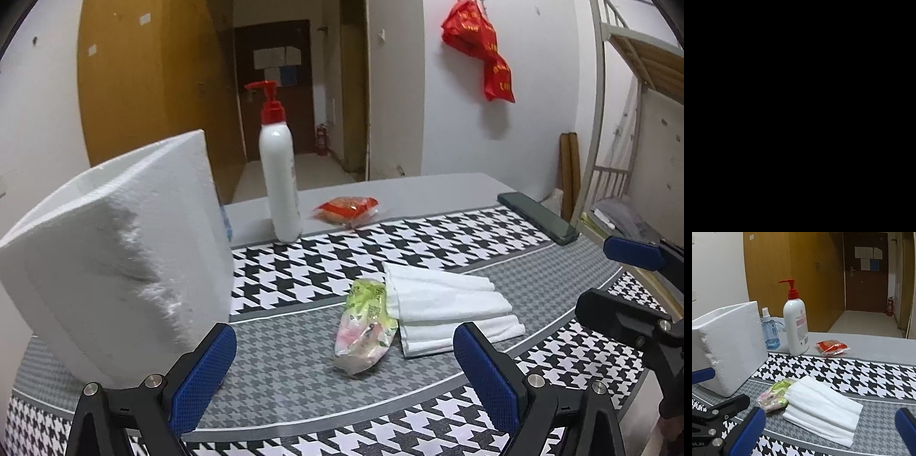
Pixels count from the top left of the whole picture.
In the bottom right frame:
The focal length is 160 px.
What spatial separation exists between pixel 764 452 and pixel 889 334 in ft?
8.295

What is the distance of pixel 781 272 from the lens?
140.8 centimetres

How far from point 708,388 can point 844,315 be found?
129.11 inches

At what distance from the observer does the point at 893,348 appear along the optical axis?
387 millimetres

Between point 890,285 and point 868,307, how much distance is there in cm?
76.6

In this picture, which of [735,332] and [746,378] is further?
[746,378]

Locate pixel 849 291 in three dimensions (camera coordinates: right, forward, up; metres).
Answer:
(1.063, 3.534, 1.299)

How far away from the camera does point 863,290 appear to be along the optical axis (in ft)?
11.054

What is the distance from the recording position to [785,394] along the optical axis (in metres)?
0.246

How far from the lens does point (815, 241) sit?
1.731m

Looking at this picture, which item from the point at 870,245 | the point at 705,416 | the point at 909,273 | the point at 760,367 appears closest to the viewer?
the point at 705,416

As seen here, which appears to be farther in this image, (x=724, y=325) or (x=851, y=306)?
(x=851, y=306)

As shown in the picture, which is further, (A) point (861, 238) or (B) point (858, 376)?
(A) point (861, 238)

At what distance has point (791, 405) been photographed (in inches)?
9.30

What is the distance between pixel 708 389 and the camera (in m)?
0.332

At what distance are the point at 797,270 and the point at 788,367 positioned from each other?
1352 millimetres

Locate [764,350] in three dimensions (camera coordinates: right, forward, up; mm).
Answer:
(-104, 409, -14)

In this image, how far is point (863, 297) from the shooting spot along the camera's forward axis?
344.9 centimetres

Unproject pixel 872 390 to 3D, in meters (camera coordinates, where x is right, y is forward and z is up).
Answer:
(0.126, 0.258, -0.084)

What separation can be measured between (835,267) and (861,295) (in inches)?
44.61

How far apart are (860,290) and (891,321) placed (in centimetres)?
111.1

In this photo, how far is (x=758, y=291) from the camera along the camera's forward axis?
1611 millimetres

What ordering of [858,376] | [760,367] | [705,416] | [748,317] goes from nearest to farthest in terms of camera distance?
[705,416] → [858,376] → [748,317] → [760,367]
